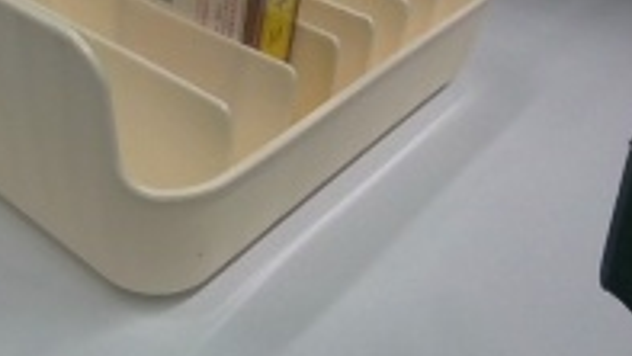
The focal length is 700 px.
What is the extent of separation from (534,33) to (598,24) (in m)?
0.05

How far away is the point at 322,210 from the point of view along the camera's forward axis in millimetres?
259

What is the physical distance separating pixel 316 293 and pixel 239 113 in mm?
62

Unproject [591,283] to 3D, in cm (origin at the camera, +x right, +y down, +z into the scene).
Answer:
(9.0, 3.4, 25.2)

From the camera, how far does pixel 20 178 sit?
20.9 cm

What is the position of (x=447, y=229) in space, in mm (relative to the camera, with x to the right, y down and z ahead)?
(46, 18, 262)

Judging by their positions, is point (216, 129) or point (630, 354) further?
point (630, 354)

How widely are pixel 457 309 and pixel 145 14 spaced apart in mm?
140

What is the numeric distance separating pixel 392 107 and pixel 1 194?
0.492ft

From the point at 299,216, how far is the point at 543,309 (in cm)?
8.3

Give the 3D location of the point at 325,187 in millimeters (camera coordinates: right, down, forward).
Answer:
(3, 3, 269)

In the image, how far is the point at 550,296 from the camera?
0.802 feet

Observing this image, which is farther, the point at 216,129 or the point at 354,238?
the point at 354,238

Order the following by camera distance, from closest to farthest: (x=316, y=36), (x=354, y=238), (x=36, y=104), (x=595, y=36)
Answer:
1. (x=36, y=104)
2. (x=316, y=36)
3. (x=354, y=238)
4. (x=595, y=36)

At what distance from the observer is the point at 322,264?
0.24 meters

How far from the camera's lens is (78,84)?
160 millimetres

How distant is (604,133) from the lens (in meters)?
0.33

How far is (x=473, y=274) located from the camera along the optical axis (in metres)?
0.25

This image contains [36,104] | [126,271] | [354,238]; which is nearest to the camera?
[36,104]

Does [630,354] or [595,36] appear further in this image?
[595,36]

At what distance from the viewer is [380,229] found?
256mm

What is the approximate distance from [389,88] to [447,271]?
67 mm

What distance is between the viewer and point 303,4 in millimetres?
250
